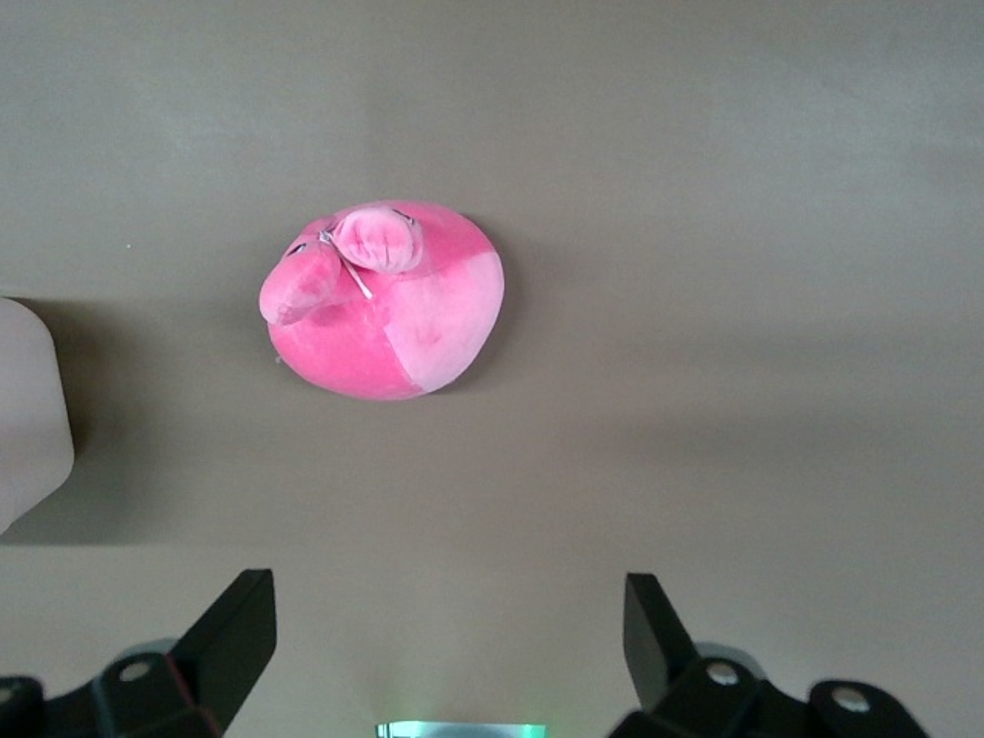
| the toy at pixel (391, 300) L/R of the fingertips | left |
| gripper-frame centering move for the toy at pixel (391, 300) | left 0.057 m / up 0.079 m |
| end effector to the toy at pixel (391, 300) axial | 0.249 m |
